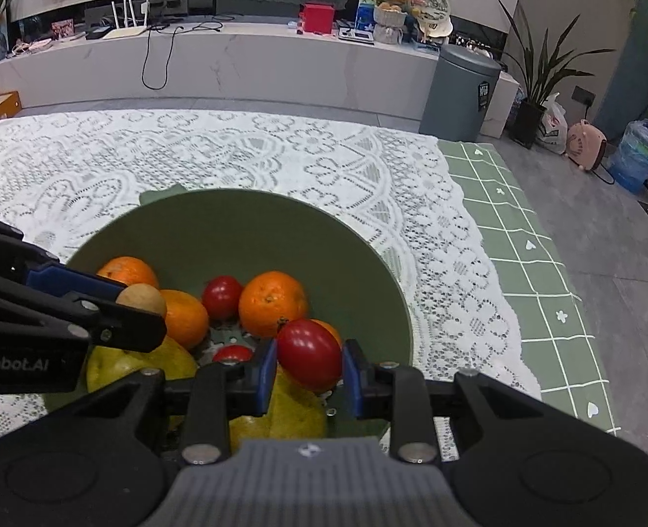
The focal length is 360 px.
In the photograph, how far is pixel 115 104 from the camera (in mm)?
1384

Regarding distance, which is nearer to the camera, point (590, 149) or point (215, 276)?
point (215, 276)

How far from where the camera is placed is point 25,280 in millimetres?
118

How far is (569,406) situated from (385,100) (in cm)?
148.1

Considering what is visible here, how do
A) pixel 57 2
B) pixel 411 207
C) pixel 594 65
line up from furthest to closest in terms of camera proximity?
pixel 594 65 > pixel 57 2 > pixel 411 207

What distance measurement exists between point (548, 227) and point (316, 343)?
4.363ft

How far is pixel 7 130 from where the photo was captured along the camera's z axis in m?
0.44

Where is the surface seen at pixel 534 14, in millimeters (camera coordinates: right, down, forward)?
(1048, -1209, 1273)

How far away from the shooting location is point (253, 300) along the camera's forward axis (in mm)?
236

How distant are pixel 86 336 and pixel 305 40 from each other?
1509 millimetres

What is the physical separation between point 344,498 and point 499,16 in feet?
6.51

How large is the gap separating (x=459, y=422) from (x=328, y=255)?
0.551 ft

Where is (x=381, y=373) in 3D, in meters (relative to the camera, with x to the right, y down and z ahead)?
(0.018, 0.033, 0.107)

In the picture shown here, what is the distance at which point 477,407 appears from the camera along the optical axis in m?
0.07

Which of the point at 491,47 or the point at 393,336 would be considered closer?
the point at 393,336

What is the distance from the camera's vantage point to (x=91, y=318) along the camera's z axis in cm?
10.6

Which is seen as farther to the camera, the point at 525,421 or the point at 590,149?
the point at 590,149

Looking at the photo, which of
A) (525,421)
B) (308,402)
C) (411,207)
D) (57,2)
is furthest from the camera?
(57,2)

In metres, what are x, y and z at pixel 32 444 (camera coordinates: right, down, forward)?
(-0.052, 0.033, 0.045)

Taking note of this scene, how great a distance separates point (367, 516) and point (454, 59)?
1437 mm

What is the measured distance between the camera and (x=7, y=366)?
6.2cm

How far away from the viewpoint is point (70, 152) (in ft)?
1.31

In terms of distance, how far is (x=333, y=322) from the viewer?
0.24 meters
